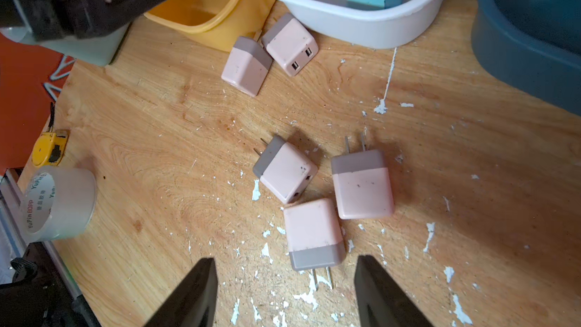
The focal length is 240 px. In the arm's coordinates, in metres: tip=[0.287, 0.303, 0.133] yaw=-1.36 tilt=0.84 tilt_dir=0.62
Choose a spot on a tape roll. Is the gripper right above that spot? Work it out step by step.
Tape roll: at (61, 203)
Where the gripper would land: (337, 241)
Error right in the image ≈ -0.360 m
Error up in the image ≈ 0.026 m
Image right, in the arm's axes = (cos(yaw), sin(yaw)) = (cos(-1.36), sin(-1.36)) = (0.209, -0.978)
Image up, in the arm's axes = (-sin(yaw), cos(yaw)) = (0.978, 0.209)
Move = error right * image right + error up * image up = -0.360 * (0.209, -0.978) + 0.026 * (0.978, 0.209) = (-0.050, 0.358) m
Target = tip + move = (0.287, 0.303) + (-0.050, 0.358) = (0.237, 0.661) m
Length of the move = sqrt((-0.050)^2 + 0.358^2) = 0.361 m
Lined up (within 0.02 m)? 0.361 >= 0.02, so no
